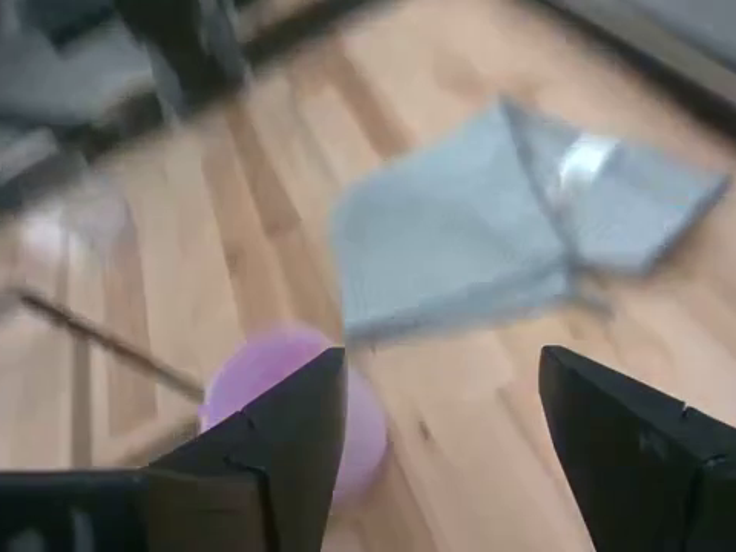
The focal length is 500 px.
To line up with the pink-purple mug at pixel 272,368, the gripper must shift left.
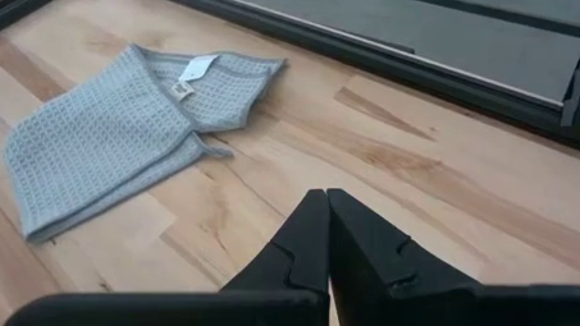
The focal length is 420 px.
To line up with the folded light-blue cloth at pixel 128,137, the gripper must shift left.
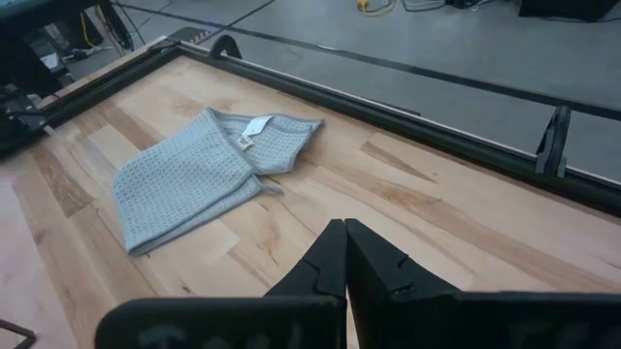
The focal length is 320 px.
To line up with the blue cloth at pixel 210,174, the gripper must shift left.
